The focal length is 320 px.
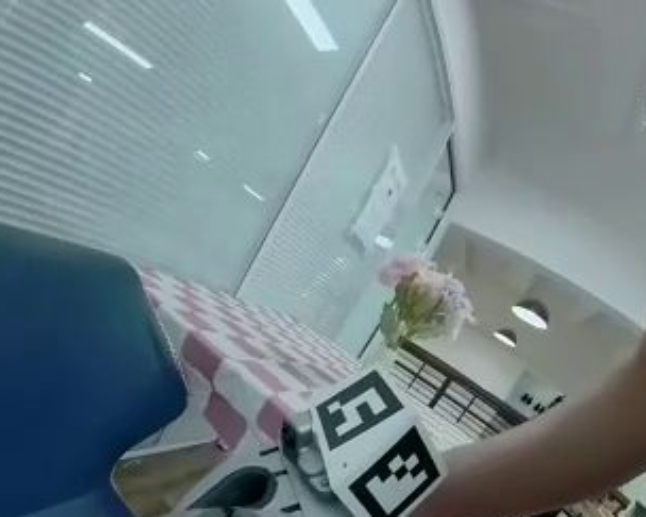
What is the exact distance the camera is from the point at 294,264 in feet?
4.596

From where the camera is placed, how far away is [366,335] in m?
2.734

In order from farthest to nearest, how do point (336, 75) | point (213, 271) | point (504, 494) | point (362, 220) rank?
point (362, 220) → point (336, 75) → point (213, 271) → point (504, 494)

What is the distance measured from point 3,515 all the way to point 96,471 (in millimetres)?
166

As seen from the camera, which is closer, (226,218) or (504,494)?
(504,494)

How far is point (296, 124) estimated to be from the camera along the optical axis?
1118 millimetres

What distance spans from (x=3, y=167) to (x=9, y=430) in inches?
20.70

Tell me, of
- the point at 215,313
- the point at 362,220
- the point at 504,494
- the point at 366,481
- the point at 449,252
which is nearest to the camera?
the point at 366,481

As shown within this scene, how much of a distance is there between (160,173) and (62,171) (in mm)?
248

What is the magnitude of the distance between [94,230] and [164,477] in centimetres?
103.3

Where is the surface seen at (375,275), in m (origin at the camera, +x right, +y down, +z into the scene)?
(0.353, 0.110, 2.255)

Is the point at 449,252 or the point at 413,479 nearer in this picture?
the point at 413,479

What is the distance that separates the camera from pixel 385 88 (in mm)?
1485

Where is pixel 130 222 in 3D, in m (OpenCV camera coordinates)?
(-0.470, -0.114, 0.726)

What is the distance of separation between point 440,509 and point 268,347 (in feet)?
1.623

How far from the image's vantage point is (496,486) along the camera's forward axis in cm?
21.3

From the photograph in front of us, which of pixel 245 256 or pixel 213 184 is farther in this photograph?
pixel 245 256

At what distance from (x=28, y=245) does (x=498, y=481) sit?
49.9cm

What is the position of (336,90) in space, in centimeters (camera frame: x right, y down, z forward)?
(7.2, -62.8, 122.9)

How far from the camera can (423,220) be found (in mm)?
2776

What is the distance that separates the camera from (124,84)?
614 mm

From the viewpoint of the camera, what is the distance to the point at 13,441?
0.213 meters

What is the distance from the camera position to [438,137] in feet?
7.352
